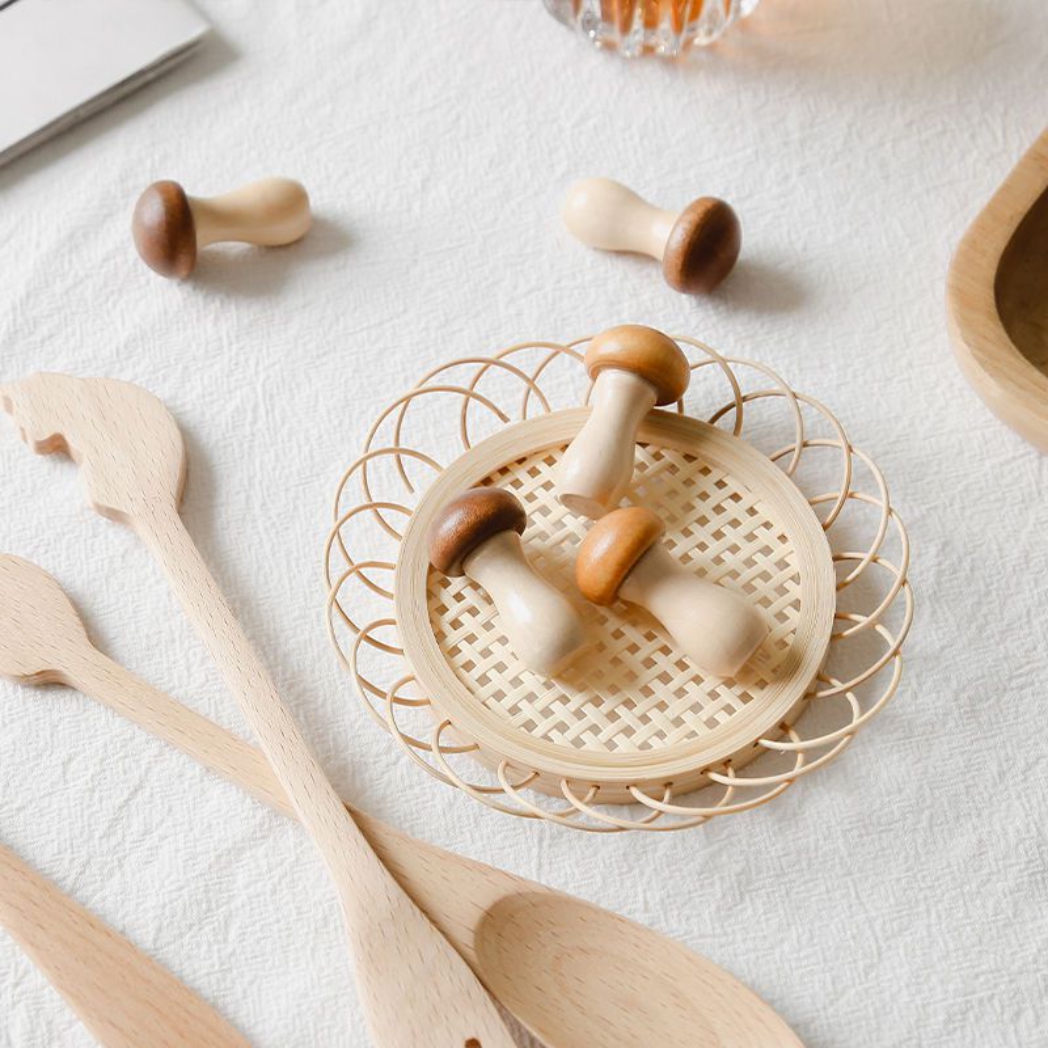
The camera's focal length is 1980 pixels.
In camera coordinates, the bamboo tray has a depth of 48.4cm.
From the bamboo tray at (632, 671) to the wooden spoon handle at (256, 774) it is 9.6cm.
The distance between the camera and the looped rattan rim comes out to 53.9cm.
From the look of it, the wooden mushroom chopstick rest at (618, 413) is 49.5cm from the camera.
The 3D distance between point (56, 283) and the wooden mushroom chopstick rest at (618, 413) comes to 18.5cm.
